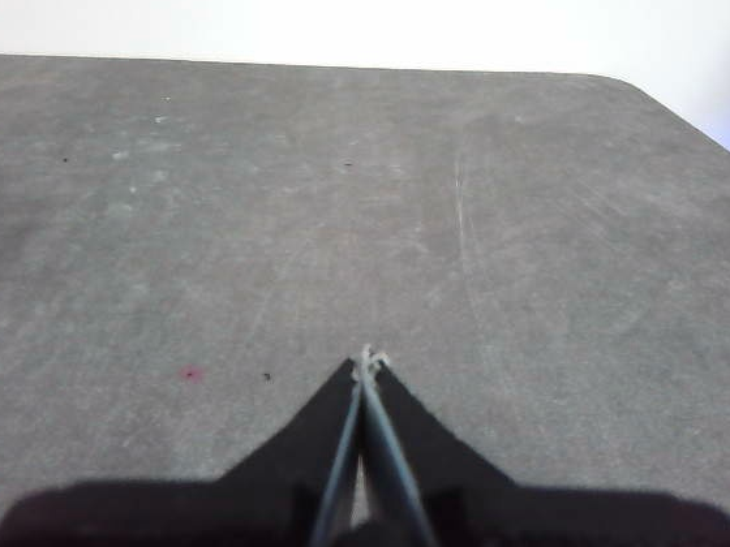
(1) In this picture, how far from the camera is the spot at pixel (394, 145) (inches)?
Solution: 21.3 in
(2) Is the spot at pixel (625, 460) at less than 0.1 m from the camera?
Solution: no
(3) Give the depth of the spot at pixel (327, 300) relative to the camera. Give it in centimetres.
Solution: 34.7 cm
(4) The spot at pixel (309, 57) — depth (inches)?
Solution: 28.1 in
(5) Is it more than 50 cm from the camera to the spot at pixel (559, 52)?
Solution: yes
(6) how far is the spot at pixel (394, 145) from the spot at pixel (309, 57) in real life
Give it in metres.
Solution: 0.245 m
